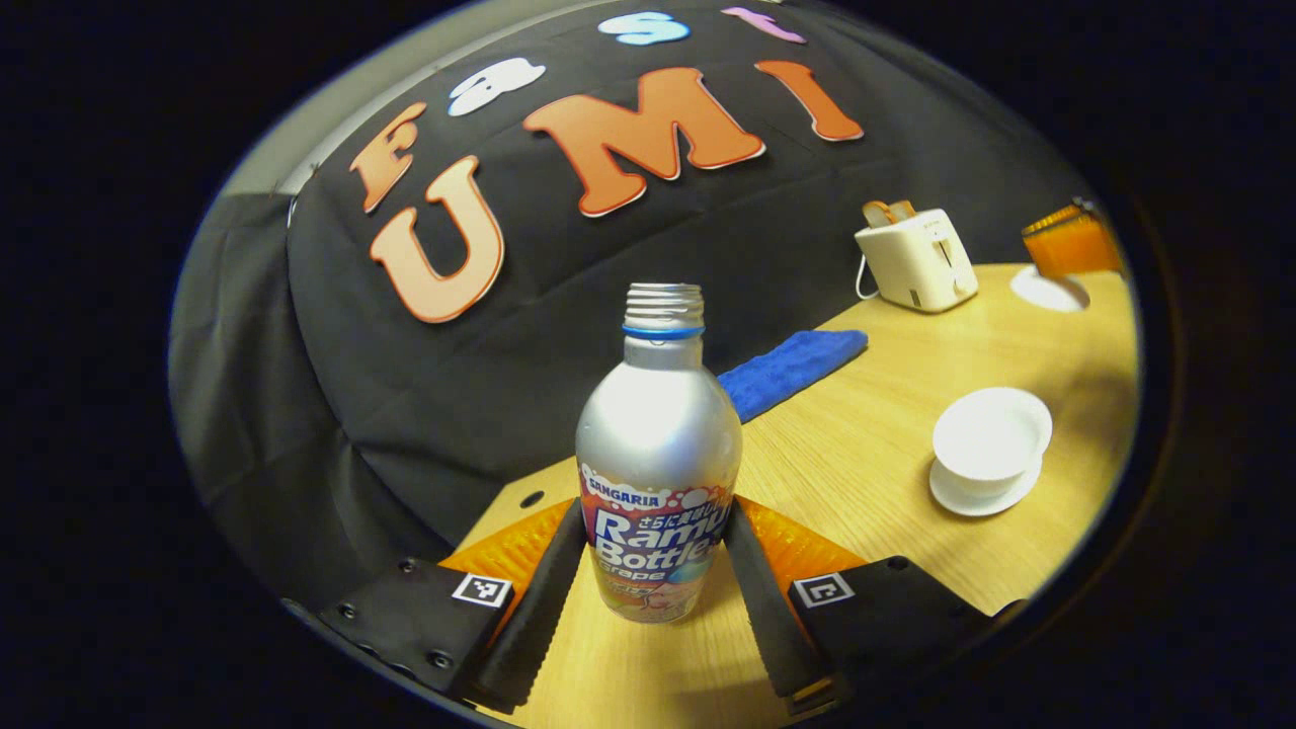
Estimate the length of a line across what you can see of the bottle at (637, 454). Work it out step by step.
Physical span ≈ 5.5 cm
Opposite edges: (576, 454), (740, 454)
Span in the image = 740 - 576 = 164 px
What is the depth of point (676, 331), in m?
0.098
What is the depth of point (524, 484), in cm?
56.3
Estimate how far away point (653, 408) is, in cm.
9.7
